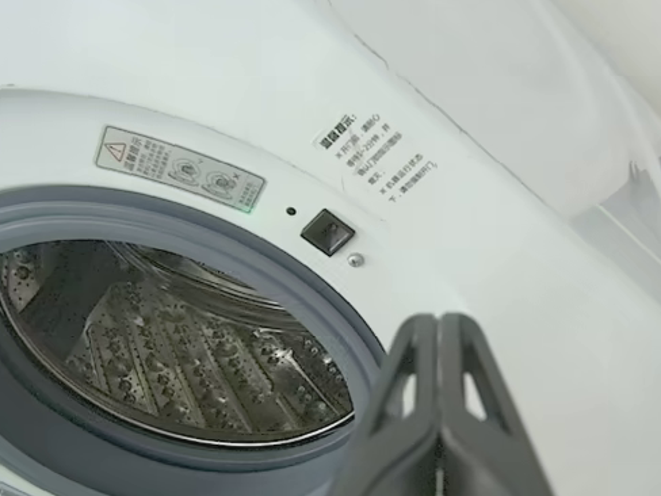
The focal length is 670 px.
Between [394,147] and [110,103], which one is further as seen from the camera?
[110,103]

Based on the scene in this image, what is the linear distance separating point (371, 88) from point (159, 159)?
0.125 metres

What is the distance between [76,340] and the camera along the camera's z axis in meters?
0.670

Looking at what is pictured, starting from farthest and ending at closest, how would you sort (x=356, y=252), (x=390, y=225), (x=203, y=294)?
(x=203, y=294) → (x=356, y=252) → (x=390, y=225)

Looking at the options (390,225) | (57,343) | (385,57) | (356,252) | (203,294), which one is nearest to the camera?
(385,57)

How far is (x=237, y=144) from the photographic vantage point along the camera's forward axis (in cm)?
34.3

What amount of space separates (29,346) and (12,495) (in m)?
0.125

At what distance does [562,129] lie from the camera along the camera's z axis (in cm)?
42.2

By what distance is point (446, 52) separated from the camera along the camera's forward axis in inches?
13.83

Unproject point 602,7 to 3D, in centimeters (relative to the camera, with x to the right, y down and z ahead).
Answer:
(33.4, -30.0, 81.1)

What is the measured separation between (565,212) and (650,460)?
202mm

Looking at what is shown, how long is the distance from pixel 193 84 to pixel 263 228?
0.303ft

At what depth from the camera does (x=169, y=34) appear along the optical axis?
11.63 inches

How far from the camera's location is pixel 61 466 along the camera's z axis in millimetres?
567

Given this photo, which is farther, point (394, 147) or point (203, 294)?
point (203, 294)

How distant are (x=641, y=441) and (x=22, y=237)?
1.278ft

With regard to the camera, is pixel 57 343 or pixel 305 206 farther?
pixel 57 343

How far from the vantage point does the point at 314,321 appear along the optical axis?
0.401 metres

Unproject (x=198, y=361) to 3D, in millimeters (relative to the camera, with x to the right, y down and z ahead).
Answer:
(-161, 139, 848)

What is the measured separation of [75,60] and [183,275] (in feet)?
2.072

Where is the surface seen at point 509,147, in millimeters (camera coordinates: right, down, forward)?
(88, -51, 327)

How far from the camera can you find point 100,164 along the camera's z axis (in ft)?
1.205

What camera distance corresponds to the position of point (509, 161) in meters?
0.315
